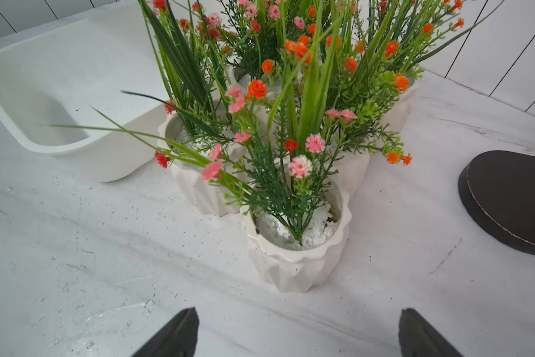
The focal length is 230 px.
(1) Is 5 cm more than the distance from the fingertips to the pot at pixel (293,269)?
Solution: no
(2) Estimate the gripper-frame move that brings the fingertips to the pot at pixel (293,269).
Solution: left 0.3 cm, down 3.7 cm, forward 6.3 cm
